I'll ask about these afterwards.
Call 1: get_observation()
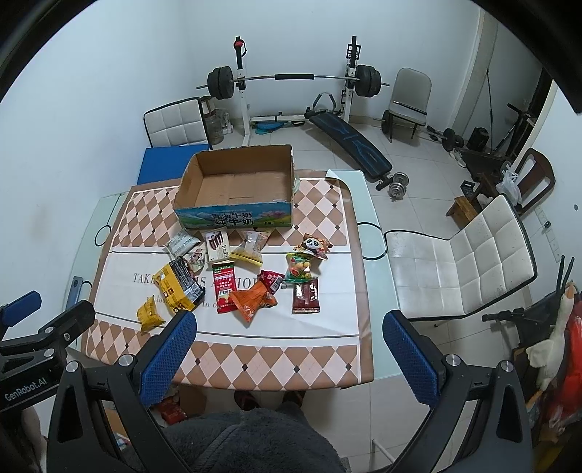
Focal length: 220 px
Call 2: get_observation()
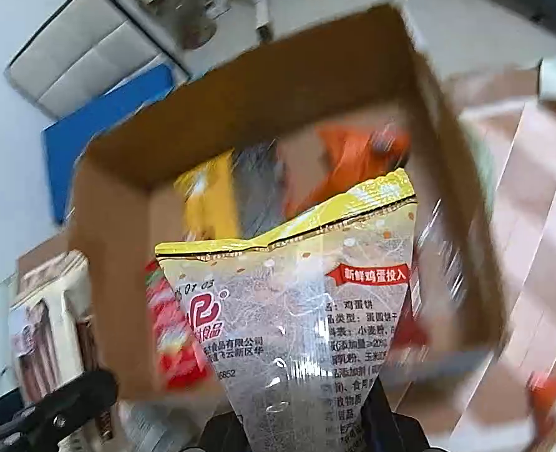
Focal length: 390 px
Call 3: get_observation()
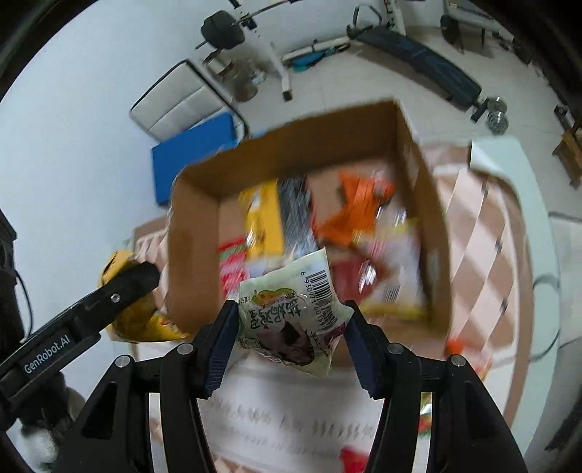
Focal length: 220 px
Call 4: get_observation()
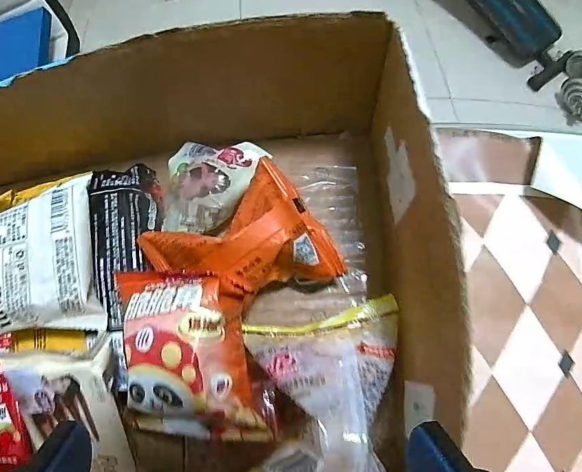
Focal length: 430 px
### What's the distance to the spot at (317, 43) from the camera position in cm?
19.7 centimetres

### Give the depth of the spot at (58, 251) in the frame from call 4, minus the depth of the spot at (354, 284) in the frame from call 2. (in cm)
10.5 centimetres

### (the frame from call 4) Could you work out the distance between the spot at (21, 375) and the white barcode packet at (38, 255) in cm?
6.8 centimetres

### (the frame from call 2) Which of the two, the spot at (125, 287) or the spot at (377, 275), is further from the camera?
the spot at (125, 287)

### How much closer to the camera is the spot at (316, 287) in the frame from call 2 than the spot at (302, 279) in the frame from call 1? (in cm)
45.6 centimetres

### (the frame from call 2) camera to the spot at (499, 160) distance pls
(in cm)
28.2 centimetres

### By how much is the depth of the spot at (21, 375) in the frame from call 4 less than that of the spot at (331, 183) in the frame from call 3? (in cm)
13.8 centimetres

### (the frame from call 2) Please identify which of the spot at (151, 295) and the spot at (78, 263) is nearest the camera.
the spot at (78, 263)

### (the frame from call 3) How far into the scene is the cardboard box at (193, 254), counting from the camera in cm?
33.2 centimetres

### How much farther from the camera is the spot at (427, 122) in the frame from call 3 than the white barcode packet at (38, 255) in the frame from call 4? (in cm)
72.6 centimetres

